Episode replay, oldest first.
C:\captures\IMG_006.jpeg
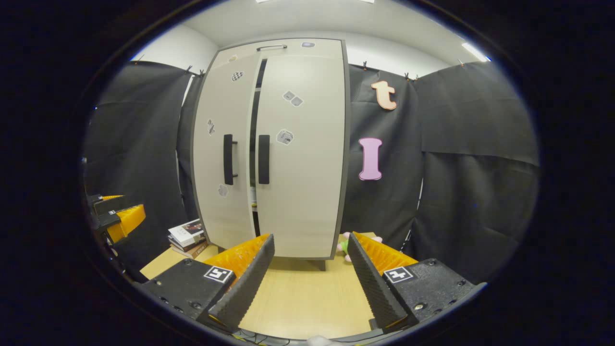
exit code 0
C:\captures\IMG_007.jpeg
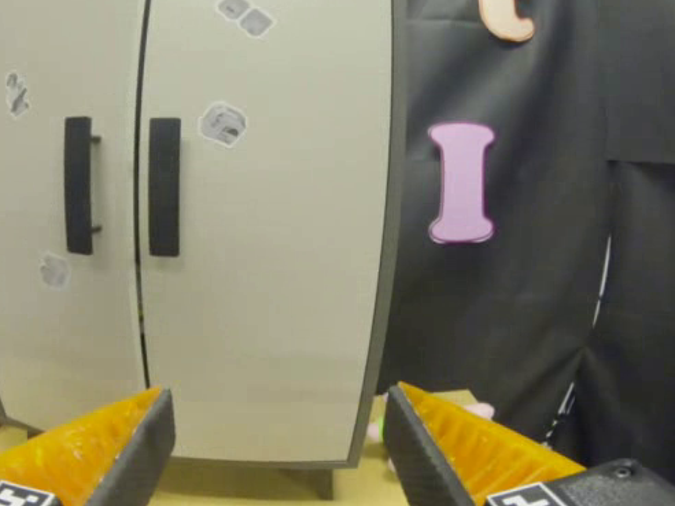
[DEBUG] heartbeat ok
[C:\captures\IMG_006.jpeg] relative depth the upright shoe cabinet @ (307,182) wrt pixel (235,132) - 8.2 centimetres
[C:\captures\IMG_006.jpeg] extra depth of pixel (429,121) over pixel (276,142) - 34.4 centimetres
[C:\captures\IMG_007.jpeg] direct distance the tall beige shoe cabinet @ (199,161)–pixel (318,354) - 26.1 centimetres
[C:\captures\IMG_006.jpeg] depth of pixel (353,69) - 84.3 centimetres
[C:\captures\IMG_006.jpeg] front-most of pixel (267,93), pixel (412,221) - pixel (267,93)
